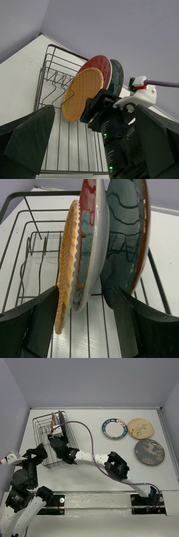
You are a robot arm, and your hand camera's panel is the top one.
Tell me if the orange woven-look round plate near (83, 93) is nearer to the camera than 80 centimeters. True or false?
true
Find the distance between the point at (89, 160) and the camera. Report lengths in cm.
roughly 43.8 centimeters
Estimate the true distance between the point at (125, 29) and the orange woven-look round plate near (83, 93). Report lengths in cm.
roughly 37.8 centimeters
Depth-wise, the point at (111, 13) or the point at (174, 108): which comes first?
the point at (111, 13)
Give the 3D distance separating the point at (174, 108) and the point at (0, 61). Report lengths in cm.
roughly 92.1 centimeters
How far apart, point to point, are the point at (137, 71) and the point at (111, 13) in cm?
roughly 31.5 centimeters
